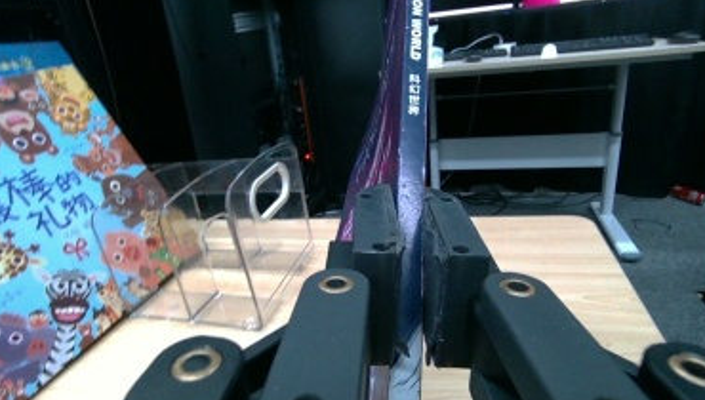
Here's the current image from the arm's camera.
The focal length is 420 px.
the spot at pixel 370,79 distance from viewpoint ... 5.8 feet
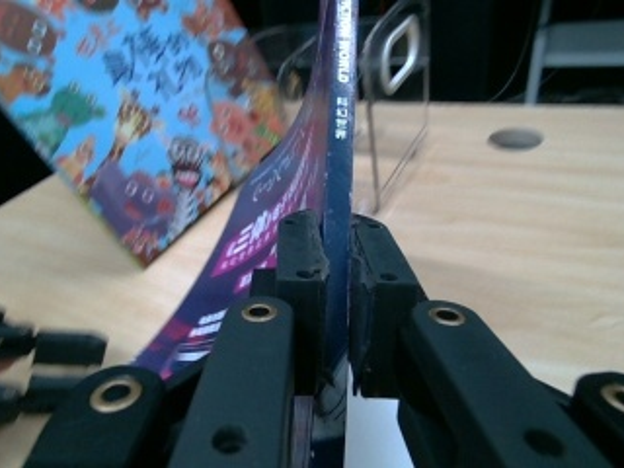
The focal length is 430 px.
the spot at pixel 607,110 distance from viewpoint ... 1.5 feet
